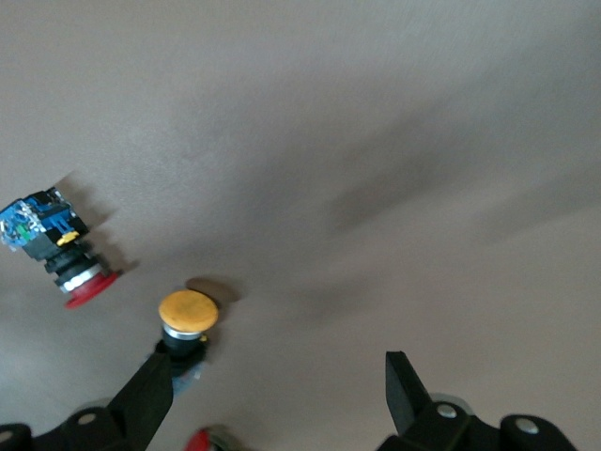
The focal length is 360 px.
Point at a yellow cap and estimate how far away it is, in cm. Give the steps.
Pixel: (186, 310)
Opposite edges: (159, 311), (217, 311)
Span in the image = 217 - 159 = 58 px
Real span ≈ 3.8 cm
Depth = focal length · real span / span in the image = 360 · 3.8 / 58 = 23.6 cm
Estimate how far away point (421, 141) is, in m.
0.196
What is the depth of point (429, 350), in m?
0.255
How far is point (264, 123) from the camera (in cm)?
20.5
